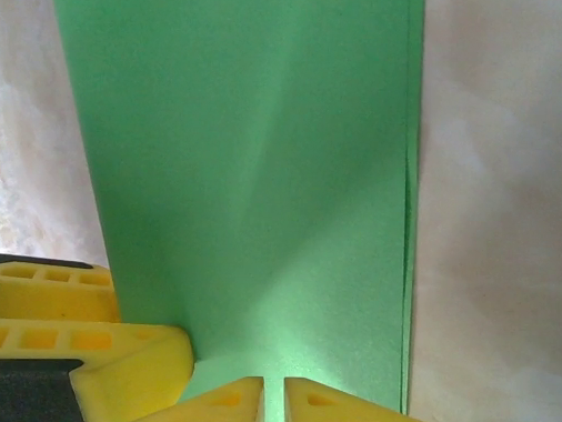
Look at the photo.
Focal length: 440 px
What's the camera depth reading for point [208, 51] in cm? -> 9.5 centimeters.
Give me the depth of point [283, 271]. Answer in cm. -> 10.0 centimeters.
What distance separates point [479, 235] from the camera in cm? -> 6.7 centimeters.
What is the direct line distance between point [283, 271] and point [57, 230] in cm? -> 15.8 centimeters.
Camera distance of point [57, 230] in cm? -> 21.2 centimeters.
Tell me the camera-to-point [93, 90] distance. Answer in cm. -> 11.2 centimeters.
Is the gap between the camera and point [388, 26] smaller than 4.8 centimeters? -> No.
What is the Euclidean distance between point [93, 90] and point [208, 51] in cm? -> 3.7 centimeters.
